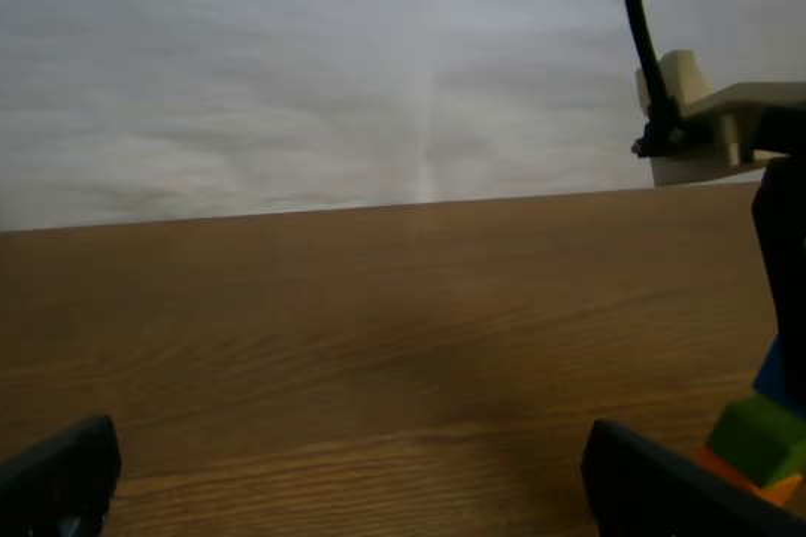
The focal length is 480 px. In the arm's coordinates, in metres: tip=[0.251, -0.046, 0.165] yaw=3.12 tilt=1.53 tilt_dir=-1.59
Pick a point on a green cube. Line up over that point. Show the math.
Green cube: pixel (766, 437)
Spot straight below the gripper: below the image
Offset right in the image ≈ 0.181 m
Offset up in the image ≈ 0.085 m
Image right, in the arm's axes = (cos(yaw), sin(yaw)) = (cos(3.12), sin(3.12)) = (-1.000, 0.022)
Image up, in the arm's axes = (-sin(yaw), cos(yaw)) = (-0.022, -1.000)
Move = offset right · image right + offset up · image up = 0.181 · (-1.000, 0.022) + 0.085 · (-0.022, -1.000) = (-0.183, -0.081) m
New position = tip + move = (0.251, -0.046) + (-0.183, -0.081) = (0.068, -0.127) m
Distance to move = √((-0.183)² + (-0.081)²) = 0.200 m
Lined up already (within 0.02 m)? 0.200 ≥ 0.02, so no
